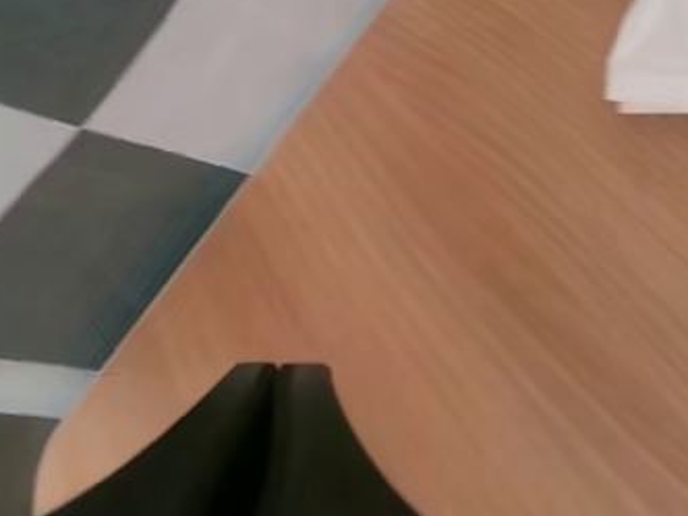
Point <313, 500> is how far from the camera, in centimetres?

Around 8.3cm.

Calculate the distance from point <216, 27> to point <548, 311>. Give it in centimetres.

Looks like 18.0cm.

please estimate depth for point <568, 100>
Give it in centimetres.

About 29.1cm from the camera.

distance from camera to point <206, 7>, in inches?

Close to 12.9in.

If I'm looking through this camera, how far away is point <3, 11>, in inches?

It's about 11.6in away.

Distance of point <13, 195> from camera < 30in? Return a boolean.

True

